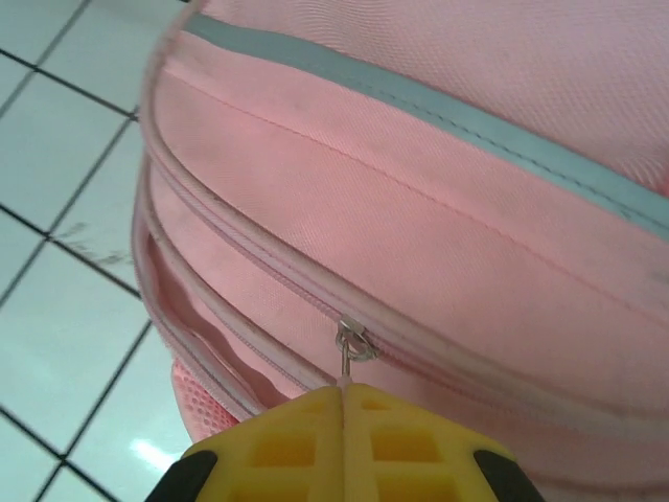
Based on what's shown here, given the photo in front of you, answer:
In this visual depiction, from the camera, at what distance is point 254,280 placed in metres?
0.133

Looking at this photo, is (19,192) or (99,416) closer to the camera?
(99,416)

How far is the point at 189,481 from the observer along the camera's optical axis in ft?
0.185

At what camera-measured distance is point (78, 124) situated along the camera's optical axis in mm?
295

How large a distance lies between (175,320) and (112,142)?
18.5 cm

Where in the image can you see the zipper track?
(277,274)

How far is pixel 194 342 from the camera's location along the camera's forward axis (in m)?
0.159

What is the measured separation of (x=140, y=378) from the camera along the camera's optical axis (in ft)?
0.791

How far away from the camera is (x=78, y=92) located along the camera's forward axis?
0.993 feet

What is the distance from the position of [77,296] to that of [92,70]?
172 millimetres

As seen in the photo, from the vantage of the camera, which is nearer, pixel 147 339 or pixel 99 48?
pixel 147 339

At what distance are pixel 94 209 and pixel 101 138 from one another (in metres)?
0.054

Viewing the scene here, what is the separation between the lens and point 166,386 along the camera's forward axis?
0.238 meters

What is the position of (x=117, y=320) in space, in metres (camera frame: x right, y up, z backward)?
(-0.133, -0.040, -0.252)

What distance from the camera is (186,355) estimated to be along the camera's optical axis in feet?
0.526

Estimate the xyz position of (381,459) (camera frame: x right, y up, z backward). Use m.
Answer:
(0.008, -0.035, -0.071)

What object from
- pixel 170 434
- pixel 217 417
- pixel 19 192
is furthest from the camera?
pixel 19 192
